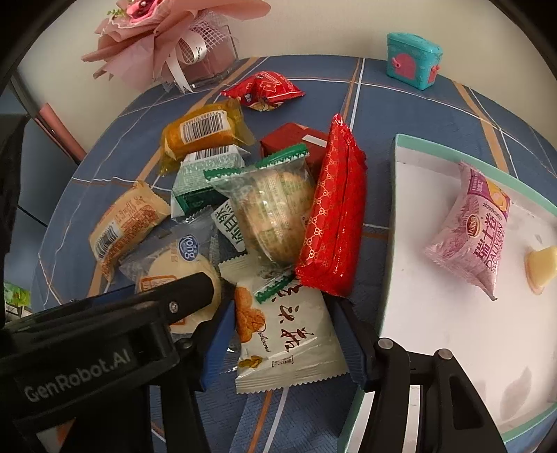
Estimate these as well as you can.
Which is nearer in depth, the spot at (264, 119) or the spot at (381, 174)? spot at (381, 174)
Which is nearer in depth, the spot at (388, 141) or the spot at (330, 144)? spot at (330, 144)
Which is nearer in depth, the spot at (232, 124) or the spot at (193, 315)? spot at (193, 315)
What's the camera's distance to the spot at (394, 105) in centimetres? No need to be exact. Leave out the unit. 20
